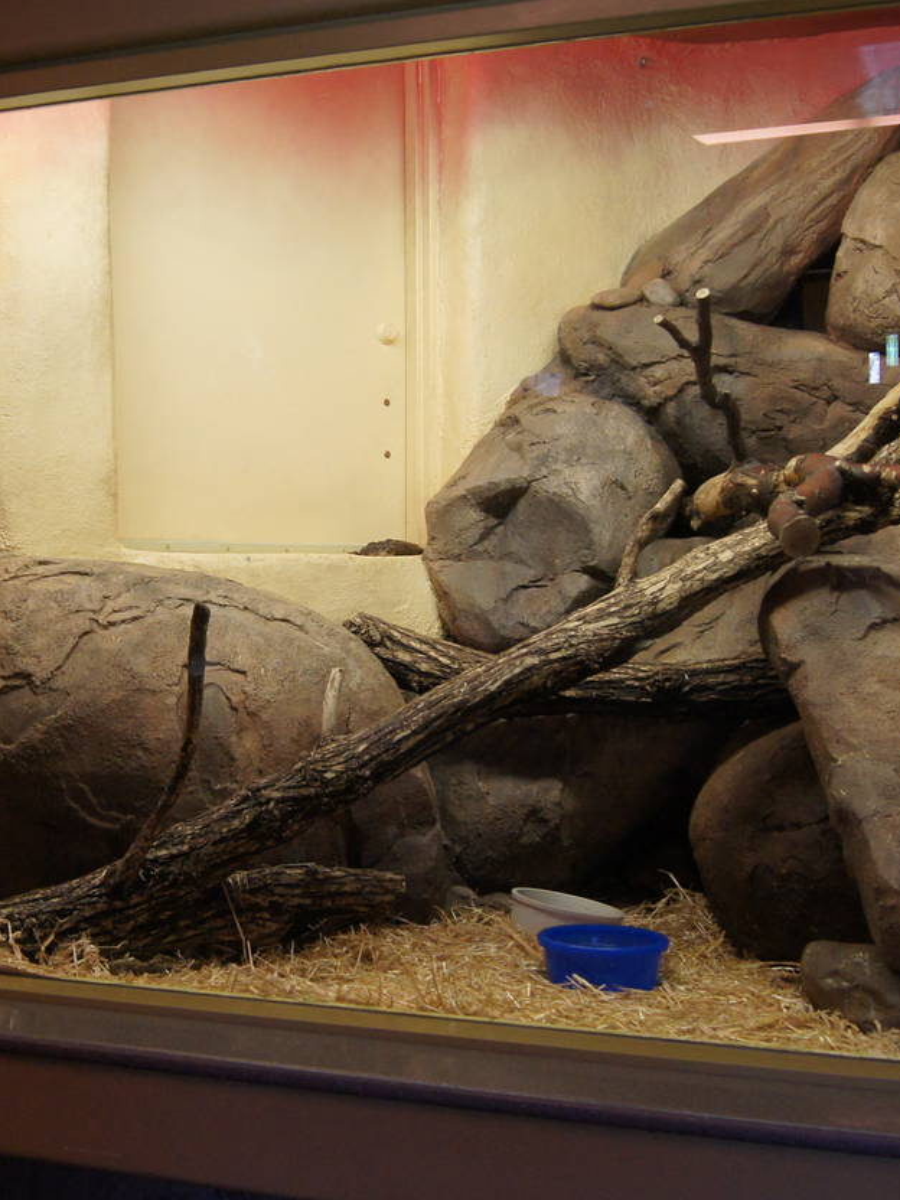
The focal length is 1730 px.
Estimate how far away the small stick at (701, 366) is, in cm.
317.8
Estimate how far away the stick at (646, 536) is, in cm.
313.8
